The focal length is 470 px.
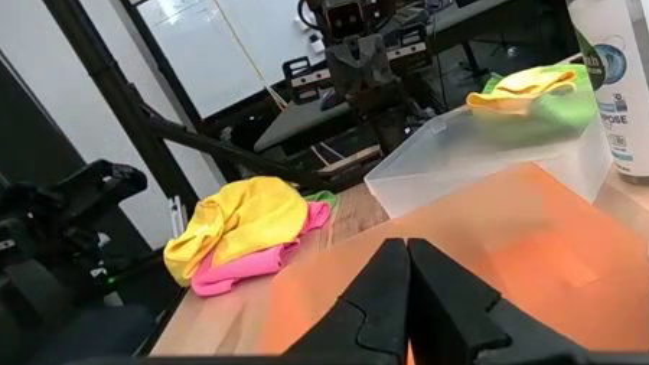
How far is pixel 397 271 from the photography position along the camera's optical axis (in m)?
0.085

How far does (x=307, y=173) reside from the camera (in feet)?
2.612

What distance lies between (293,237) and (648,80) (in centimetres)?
45.4

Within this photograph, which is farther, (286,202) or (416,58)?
(286,202)

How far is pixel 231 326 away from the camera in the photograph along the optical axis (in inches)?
21.48

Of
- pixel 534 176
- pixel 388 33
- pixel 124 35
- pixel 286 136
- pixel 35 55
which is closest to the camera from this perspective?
pixel 534 176

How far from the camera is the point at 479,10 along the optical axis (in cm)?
106.9

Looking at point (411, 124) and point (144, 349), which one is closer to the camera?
point (144, 349)

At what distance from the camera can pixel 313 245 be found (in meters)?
0.645

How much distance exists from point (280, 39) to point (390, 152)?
3.096m

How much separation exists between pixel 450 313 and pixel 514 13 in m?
1.149

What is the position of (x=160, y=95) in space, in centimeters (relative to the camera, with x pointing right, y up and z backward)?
(-122.9, 65.6, -365.5)

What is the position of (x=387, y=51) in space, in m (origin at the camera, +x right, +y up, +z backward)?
(0.079, 0.164, -0.581)

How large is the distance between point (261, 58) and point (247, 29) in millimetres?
236

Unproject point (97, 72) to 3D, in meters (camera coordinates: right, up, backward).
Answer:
(-0.340, 0.165, -0.733)

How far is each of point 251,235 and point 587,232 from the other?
44.2cm

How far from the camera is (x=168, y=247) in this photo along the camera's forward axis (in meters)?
0.679

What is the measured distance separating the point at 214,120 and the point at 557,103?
345.9 cm

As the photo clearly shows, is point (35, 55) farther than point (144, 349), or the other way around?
point (35, 55)

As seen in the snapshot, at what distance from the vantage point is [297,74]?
0.589 meters

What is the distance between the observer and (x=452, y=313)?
6.9cm

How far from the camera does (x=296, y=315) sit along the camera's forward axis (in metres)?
0.422

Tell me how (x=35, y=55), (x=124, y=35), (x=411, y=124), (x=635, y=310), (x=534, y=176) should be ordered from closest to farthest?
(x=635, y=310) < (x=534, y=176) < (x=411, y=124) < (x=35, y=55) < (x=124, y=35)
